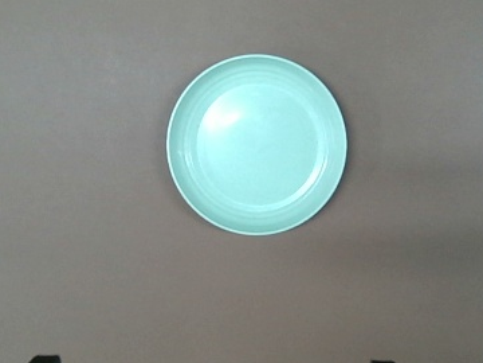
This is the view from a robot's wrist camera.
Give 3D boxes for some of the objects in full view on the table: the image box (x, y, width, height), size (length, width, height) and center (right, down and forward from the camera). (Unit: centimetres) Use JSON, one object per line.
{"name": "mint green plate", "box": [168, 55, 178, 180], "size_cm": [19.5, 19.4, 2.1], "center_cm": [1.7, -4.0, 59.2]}

